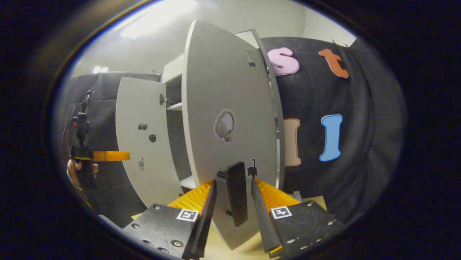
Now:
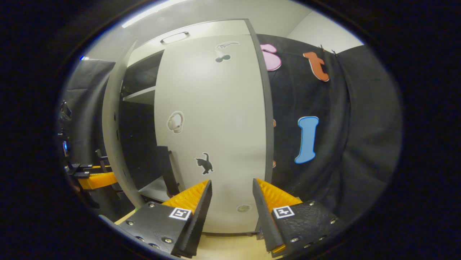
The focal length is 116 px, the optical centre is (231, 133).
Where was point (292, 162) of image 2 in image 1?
[318, 160]
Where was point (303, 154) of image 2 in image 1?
[328, 152]
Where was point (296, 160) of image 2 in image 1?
[321, 158]
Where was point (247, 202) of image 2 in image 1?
hidden
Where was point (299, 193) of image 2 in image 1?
[323, 192]
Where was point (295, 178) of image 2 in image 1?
[320, 177]
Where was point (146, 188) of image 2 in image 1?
[185, 180]
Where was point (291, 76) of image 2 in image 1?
[311, 76]
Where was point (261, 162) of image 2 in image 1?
[276, 156]
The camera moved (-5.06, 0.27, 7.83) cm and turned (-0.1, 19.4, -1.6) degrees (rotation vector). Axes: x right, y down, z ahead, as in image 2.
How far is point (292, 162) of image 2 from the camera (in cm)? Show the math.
Match in image 1: (318, 160)
Lens distortion: too large to triangulate
Depth ≈ 56.1 cm
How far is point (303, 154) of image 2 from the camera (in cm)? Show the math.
Match in image 1: (328, 152)
Lens distortion: too large to triangulate
Depth ≈ 54.9 cm
